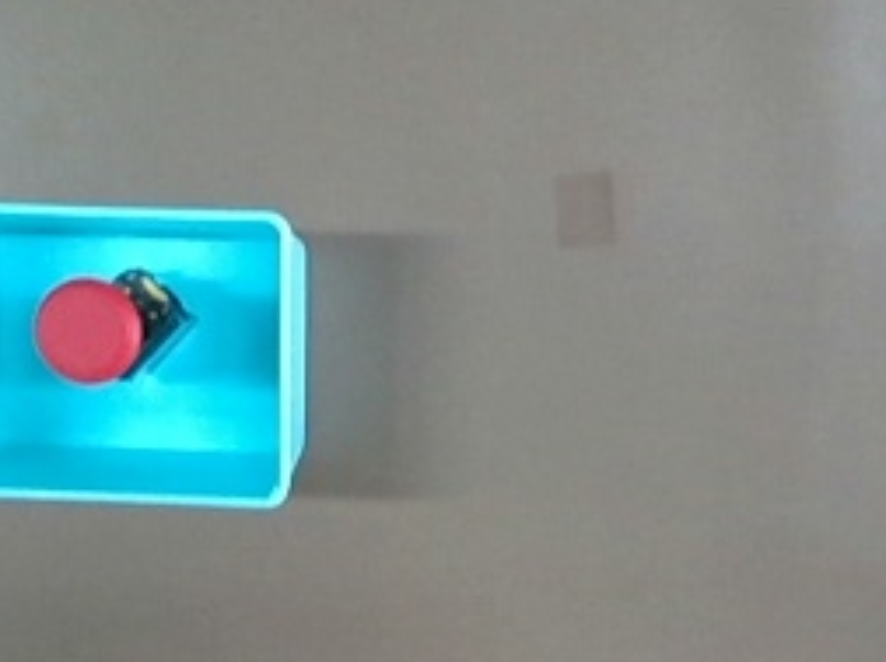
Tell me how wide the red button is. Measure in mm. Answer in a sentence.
The red button is approximately 38 mm in width.

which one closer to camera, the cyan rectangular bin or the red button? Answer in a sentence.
In the depth comparison of the cyan rectangular bin and the red button, the closer one is the red button.

